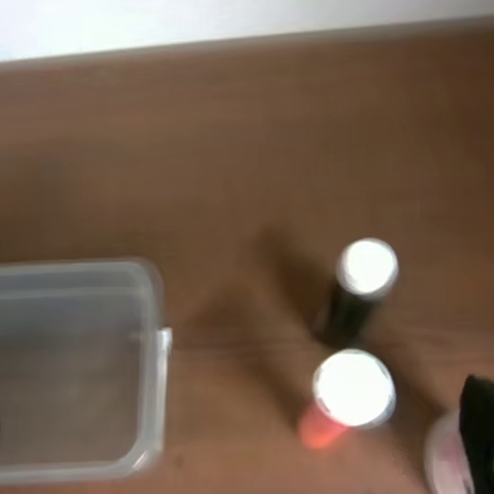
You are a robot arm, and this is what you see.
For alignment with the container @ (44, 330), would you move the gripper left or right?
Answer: left
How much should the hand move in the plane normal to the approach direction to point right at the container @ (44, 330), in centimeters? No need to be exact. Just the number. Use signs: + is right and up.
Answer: -14, -15
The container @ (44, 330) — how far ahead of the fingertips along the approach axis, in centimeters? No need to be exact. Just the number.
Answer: 24
